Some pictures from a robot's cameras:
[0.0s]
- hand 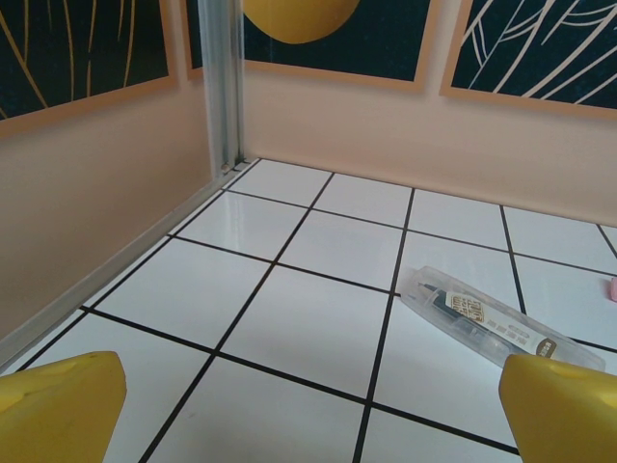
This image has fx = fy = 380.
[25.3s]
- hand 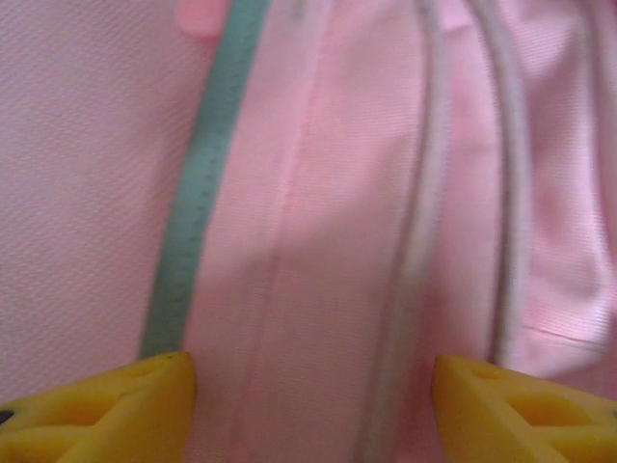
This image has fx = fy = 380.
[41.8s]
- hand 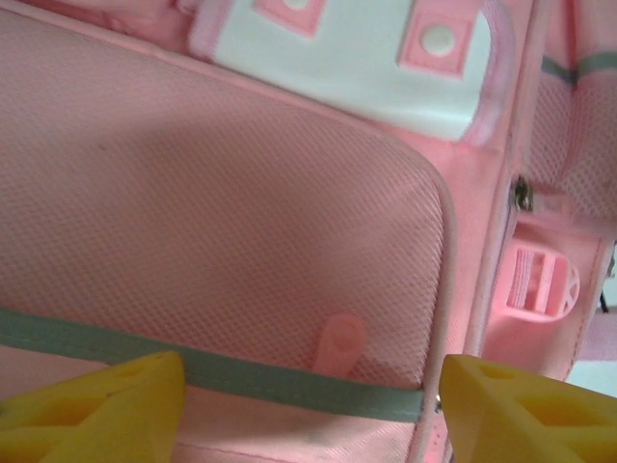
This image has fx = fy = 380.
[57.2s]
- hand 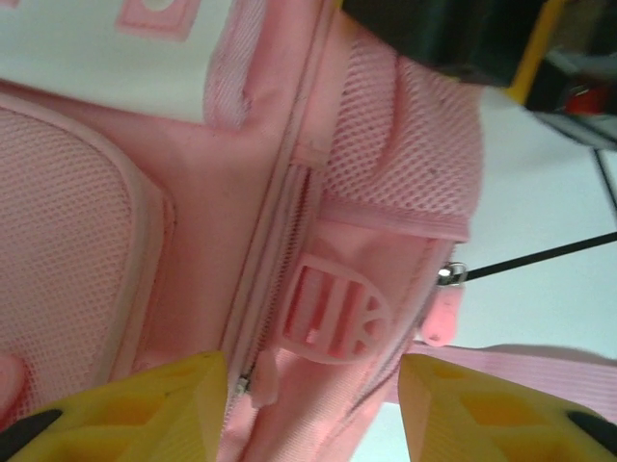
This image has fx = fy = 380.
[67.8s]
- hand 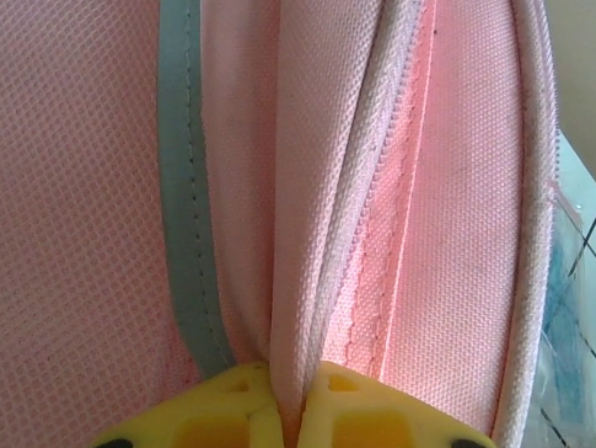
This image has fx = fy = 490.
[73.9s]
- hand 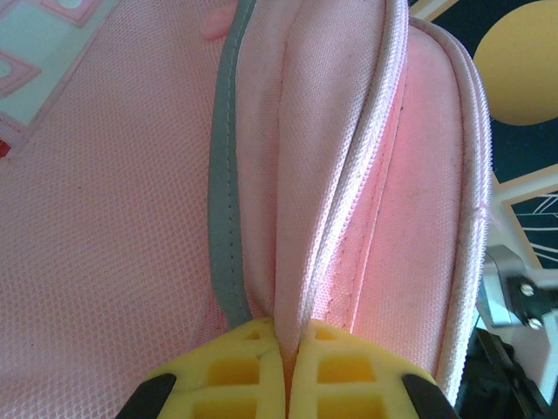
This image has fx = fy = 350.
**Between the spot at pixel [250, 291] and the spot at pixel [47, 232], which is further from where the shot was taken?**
the spot at pixel [47, 232]

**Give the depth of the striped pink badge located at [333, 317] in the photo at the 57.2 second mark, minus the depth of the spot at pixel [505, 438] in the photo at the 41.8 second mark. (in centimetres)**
4.5 cm

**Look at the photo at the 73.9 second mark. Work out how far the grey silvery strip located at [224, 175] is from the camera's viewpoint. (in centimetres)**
10.8 cm

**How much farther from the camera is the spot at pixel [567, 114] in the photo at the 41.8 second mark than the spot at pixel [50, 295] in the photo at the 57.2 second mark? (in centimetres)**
7.8 cm

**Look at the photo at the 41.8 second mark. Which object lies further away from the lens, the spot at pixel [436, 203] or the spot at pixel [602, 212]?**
the spot at pixel [602, 212]

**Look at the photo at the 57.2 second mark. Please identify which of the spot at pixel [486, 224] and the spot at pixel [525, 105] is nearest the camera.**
the spot at pixel [525, 105]

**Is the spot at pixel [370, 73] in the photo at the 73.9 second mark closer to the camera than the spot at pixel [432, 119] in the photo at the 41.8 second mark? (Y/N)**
Y

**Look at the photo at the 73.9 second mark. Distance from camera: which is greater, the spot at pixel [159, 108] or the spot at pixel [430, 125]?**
the spot at pixel [159, 108]

